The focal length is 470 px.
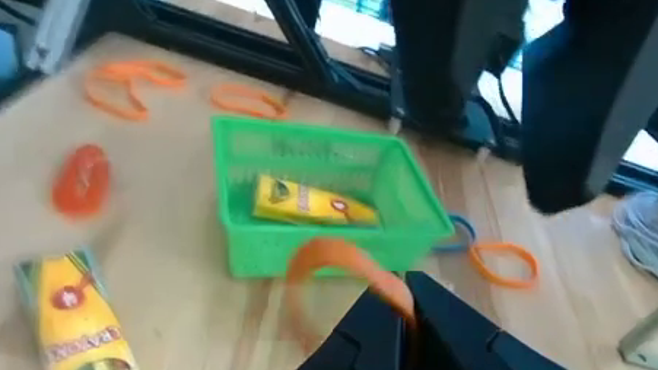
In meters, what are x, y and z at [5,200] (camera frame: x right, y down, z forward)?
(-0.202, 0.010, 0.310)

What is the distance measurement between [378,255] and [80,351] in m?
0.179

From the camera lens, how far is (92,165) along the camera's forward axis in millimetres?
343

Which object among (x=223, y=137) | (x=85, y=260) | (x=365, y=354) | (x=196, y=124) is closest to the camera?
(x=365, y=354)

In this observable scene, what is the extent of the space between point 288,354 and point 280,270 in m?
0.056

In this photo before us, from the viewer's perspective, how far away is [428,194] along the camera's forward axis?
344 mm

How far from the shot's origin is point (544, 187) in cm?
7.9

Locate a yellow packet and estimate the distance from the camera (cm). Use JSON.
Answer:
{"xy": [312, 206], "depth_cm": 35.5}

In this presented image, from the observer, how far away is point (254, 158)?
36.5cm

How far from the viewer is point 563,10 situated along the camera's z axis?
4.65 inches

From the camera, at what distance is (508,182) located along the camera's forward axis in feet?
1.654

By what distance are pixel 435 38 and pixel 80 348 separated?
23.0 centimetres

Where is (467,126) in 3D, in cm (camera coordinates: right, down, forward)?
(15.8, -6.7, 52.7)

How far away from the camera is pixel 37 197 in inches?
12.50

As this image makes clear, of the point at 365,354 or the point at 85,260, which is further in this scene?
the point at 85,260

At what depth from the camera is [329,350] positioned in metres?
0.067

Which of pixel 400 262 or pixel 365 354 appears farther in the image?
pixel 400 262

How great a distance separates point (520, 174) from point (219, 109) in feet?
1.091
